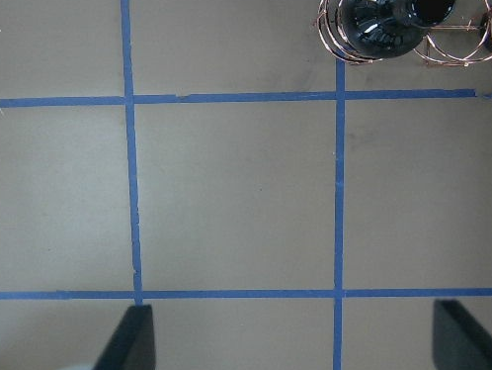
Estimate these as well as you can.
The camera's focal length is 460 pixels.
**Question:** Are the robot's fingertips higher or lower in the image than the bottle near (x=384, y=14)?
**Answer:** lower

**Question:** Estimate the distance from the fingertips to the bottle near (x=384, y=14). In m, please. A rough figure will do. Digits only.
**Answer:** 0.25

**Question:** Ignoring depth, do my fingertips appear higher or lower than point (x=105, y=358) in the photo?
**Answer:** higher

